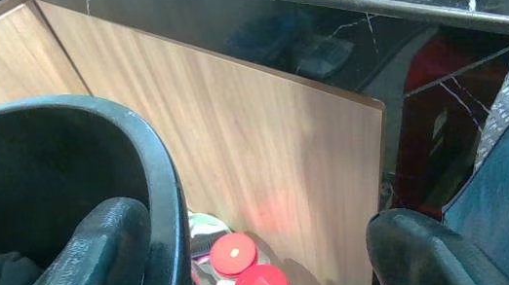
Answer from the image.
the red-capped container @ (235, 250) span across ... 0.107 meters.
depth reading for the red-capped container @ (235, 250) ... 0.882 meters.
